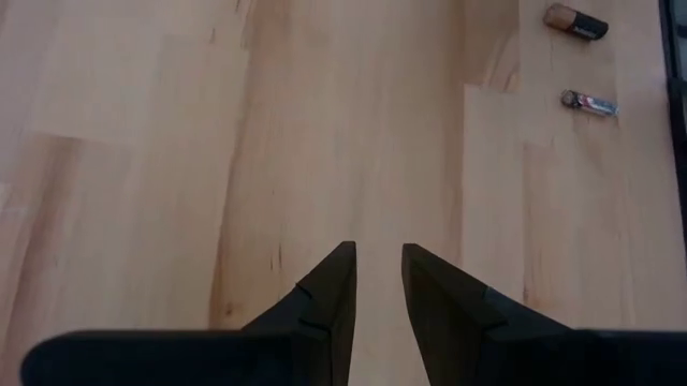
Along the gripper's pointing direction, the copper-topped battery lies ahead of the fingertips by 19.5 centimetres.
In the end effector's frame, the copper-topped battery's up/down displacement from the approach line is 9.3 centimetres up.
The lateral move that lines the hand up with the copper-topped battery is 15.6 centimetres right.
